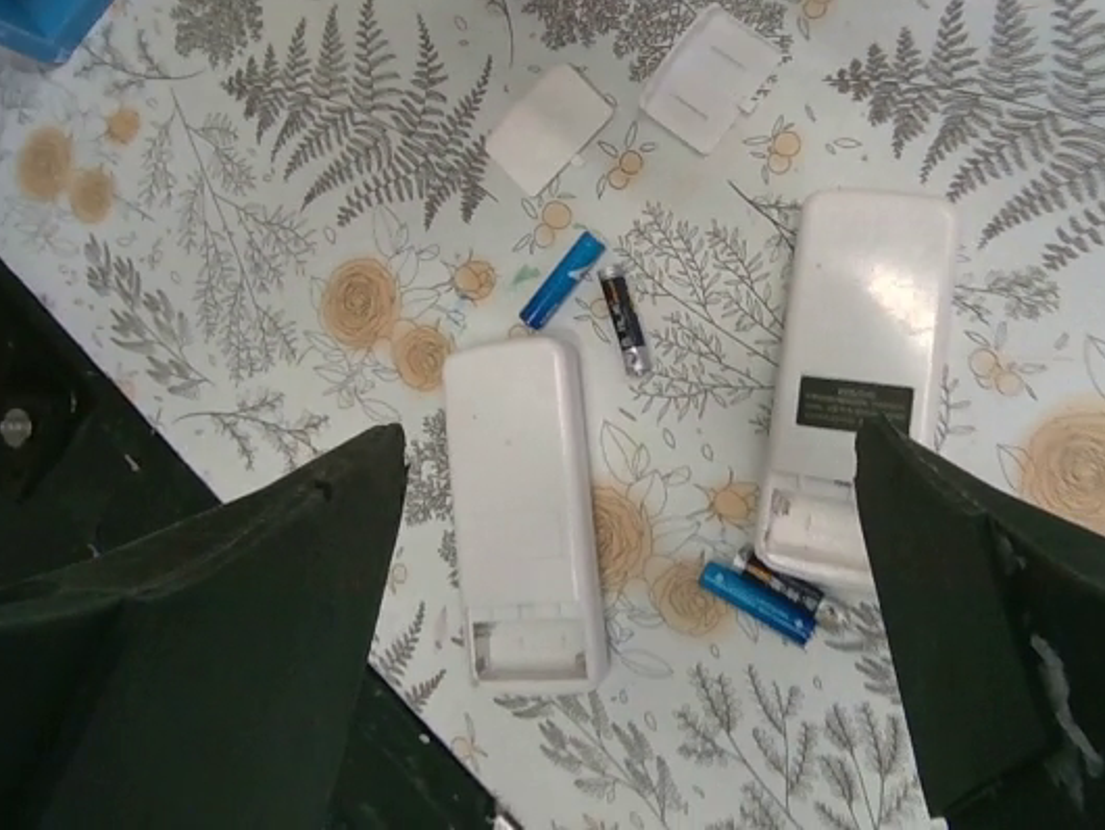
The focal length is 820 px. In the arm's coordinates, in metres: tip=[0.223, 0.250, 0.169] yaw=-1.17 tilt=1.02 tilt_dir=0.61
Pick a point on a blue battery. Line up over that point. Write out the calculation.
Blue battery: pixel (588, 247)
Going straight down, the gripper lands at: (765, 439)
Error right in the image ≈ -0.069 m
Error up in the image ≈ 0.073 m
Image right, in the arm's axes = (cos(yaw), sin(yaw)) = (cos(-1.17), sin(-1.17)) = (0.390, -0.921)
Image up, in the arm's axes = (-sin(yaw), cos(yaw)) = (0.921, 0.390)
Move = error right * image right + error up * image up = -0.069 * (0.390, -0.921) + 0.073 * (0.921, 0.390) = (0.040, 0.092) m
Goal = tip + move = (0.223, 0.250) + (0.040, 0.092) = (0.263, 0.342) m
Distance to move = sqrt(0.040^2 + 0.092^2) = 0.100 m
Lined up to begin with (within 0.02 m)? 0.100 >= 0.02, so no
